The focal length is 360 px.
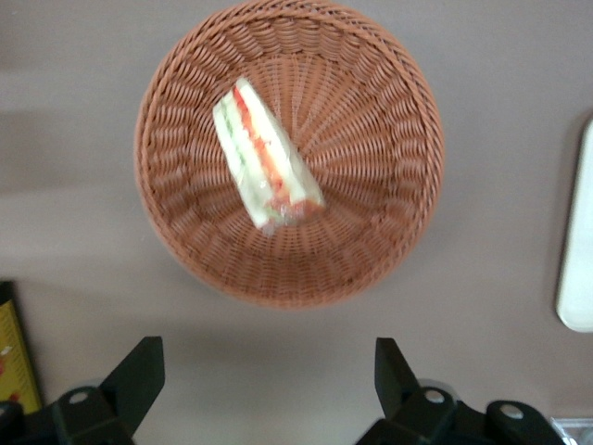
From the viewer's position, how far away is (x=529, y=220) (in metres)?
0.41

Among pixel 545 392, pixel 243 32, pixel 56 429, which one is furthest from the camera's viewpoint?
pixel 545 392

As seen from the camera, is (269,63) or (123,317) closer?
(269,63)

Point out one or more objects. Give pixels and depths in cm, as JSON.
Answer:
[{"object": "sandwich", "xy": [264, 158], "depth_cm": 28.8}, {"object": "basket", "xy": [371, 167], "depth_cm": 37.8}]

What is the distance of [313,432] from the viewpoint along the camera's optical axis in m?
0.50

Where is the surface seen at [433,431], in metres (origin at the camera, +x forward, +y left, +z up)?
(0.088, -0.033, -0.050)

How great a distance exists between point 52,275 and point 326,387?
0.38m

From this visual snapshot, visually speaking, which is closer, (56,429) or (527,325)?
(56,429)

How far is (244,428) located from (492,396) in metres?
0.34

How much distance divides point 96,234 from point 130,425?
0.36 metres

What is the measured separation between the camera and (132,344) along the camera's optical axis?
0.47 meters

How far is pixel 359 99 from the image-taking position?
1.174 feet

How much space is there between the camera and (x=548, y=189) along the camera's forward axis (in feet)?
1.30

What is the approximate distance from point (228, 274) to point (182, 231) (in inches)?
2.63

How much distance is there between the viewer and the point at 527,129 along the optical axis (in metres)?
0.38

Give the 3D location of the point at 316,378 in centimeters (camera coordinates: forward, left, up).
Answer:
(47.6, -2.3, -20.1)

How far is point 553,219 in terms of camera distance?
0.41m

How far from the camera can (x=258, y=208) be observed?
277 mm
